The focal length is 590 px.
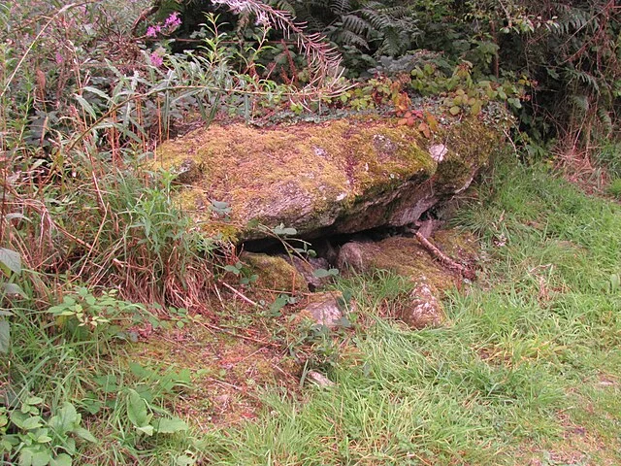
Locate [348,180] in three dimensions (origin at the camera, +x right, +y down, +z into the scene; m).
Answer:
(0.24, -0.33, 3.65)

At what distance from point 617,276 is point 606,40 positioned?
267cm

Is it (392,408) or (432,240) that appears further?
(432,240)

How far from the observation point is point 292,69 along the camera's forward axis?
456 centimetres

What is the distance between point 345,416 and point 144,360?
0.93 m

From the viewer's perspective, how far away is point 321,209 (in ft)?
11.3

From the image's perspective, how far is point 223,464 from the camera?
7.57 feet

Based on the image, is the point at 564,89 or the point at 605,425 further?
the point at 564,89

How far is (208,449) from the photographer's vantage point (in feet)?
7.76

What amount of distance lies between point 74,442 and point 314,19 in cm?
401

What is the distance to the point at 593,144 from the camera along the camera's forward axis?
560 centimetres

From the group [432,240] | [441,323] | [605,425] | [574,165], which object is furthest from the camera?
[574,165]

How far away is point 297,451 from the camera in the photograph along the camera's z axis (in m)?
2.41

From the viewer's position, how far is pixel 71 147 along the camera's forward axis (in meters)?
2.71

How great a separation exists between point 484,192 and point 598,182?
1349 mm

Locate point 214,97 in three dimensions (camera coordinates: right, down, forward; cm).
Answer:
(-43, -61, 268)

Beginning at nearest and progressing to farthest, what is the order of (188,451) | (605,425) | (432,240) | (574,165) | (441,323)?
(188,451)
(605,425)
(441,323)
(432,240)
(574,165)

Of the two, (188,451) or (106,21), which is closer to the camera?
(188,451)

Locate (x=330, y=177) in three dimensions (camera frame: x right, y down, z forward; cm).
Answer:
(12, -34, 359)

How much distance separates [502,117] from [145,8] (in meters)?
2.80

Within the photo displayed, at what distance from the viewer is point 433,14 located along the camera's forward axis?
17.3 ft

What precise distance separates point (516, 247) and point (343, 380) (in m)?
1.90

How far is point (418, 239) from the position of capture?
403 cm
